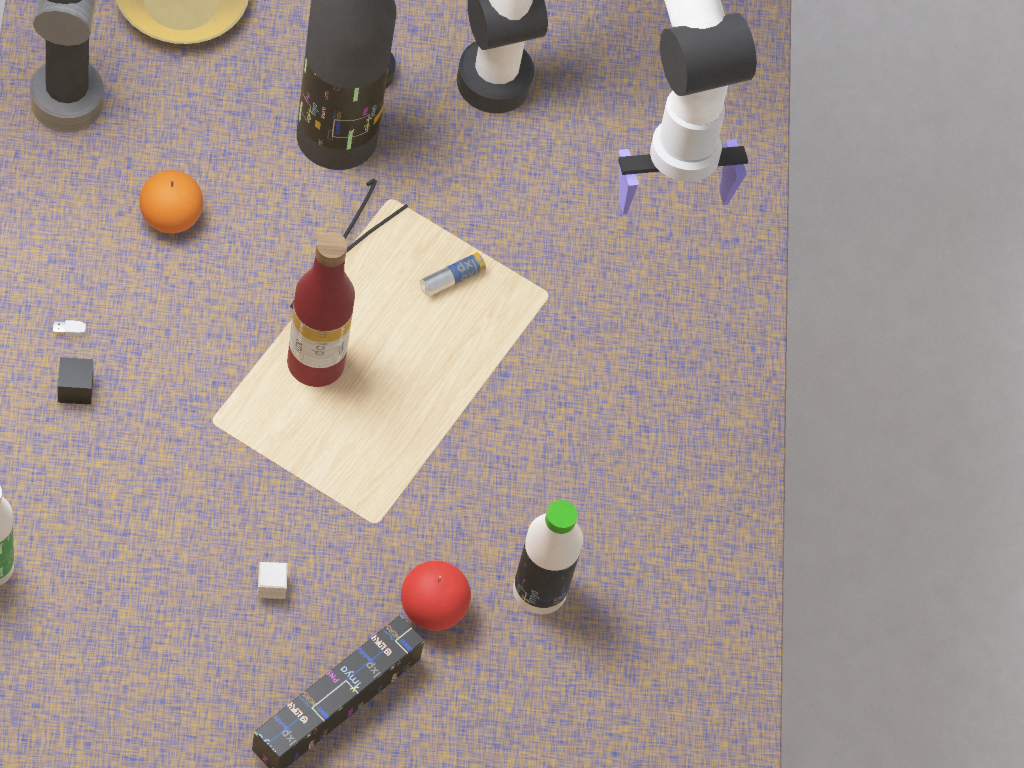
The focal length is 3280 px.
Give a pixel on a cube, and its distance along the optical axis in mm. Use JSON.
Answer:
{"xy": [272, 580], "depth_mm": 3238}

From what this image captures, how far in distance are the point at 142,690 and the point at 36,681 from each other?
0.103 metres

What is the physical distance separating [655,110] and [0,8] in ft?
4.233

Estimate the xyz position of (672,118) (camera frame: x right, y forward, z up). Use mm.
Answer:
(147, 2999, 243)

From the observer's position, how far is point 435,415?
3381 millimetres

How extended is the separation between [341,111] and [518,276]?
0.845 ft

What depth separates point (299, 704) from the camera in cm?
315.6

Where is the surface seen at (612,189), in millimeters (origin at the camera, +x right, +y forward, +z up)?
(109, 3544, 210)

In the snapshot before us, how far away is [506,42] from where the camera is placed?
11.379ft

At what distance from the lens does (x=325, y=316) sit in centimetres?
325.8

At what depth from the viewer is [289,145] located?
11.556ft

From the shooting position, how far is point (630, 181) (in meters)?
3.053

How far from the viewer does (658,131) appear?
3.051 meters

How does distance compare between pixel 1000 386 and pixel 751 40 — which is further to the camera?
pixel 1000 386

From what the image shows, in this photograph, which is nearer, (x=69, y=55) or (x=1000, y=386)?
(x=69, y=55)

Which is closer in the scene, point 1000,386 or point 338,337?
point 338,337

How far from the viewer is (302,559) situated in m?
3.284

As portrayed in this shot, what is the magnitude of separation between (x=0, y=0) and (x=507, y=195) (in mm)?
1279
